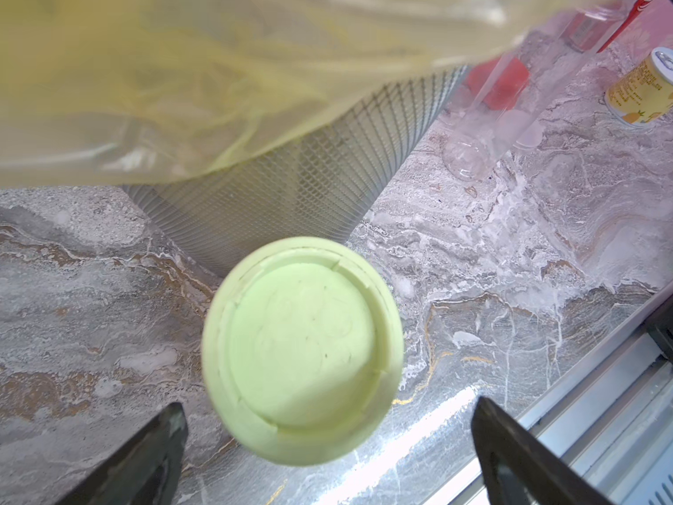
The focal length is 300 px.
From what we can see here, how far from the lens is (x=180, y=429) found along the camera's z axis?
92 mm

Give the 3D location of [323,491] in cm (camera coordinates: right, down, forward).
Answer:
(-1.0, 16.0, 21.6)

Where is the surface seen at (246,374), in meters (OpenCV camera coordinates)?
(-0.034, 0.043, 0.113)

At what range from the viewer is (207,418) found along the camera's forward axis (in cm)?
21.7

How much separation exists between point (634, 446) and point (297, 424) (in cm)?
34.1

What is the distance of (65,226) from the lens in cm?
24.1

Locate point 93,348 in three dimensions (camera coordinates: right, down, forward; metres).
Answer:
(-0.179, 0.066, 0.218)

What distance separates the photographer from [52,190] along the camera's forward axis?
249 mm

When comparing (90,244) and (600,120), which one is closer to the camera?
(90,244)

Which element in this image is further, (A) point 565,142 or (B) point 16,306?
(A) point 565,142

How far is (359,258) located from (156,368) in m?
0.186

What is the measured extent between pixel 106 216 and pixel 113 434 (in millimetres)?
159

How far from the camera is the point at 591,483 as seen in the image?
0.257 m

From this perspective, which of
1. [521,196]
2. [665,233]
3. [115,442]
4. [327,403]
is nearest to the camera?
[327,403]

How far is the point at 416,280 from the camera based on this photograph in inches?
11.31

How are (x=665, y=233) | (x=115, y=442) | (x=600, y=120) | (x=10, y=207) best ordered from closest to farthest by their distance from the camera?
(x=115, y=442)
(x=10, y=207)
(x=665, y=233)
(x=600, y=120)

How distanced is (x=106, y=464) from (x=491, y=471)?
0.101 meters

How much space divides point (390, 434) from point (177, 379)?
16.7 cm

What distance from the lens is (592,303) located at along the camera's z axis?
0.320m

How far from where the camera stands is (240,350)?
0.114 meters

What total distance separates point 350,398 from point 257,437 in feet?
0.118

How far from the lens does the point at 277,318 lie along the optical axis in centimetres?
12.1

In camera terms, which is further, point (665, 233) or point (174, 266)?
point (665, 233)
